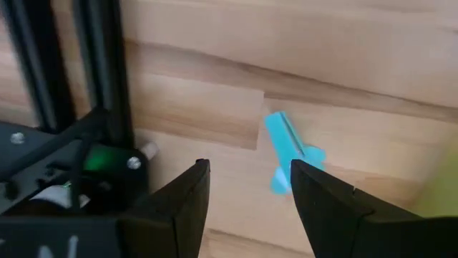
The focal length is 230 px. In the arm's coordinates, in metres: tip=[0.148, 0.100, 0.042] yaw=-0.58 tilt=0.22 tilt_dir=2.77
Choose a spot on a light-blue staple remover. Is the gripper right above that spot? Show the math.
Light-blue staple remover: pixel (291, 150)
Where the gripper would land: (263, 125)
Error right in the image ≈ 0.019 m
Error up in the image ≈ -0.003 m
Image right, in the arm's axes = (cos(yaw), sin(yaw)) = (cos(-0.58), sin(-0.58)) = (0.836, -0.548)
Image up, in the arm's axes = (-sin(yaw), cos(yaw)) = (0.548, 0.836)
Move = error right * image right + error up * image up = 0.019 * (0.836, -0.548) + (-0.003) * (0.548, 0.836) = (0.014, -0.013) m
Goal = tip + move = (0.148, 0.100) + (0.014, -0.013) = (0.162, 0.087) m
Length of the move = sqrt(0.014^2 + (-0.013)^2) = 0.019 m
Lined up (within 0.02 m)? 0.019 < 0.02, so yes
